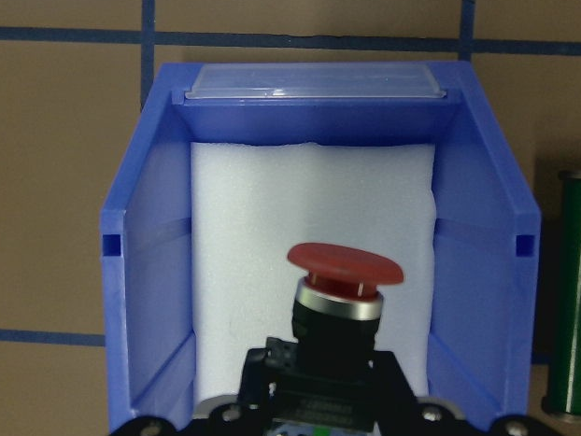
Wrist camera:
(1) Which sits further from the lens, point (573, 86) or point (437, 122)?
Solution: Point (573, 86).
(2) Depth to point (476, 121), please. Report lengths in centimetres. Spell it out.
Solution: Twenty-four centimetres.
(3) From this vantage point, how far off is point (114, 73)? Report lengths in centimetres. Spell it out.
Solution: Thirty-three centimetres.
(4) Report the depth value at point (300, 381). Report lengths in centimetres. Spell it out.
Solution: Fourteen centimetres.
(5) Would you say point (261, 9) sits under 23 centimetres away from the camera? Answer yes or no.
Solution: No.
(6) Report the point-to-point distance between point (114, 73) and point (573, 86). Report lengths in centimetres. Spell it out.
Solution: Thirty-five centimetres.
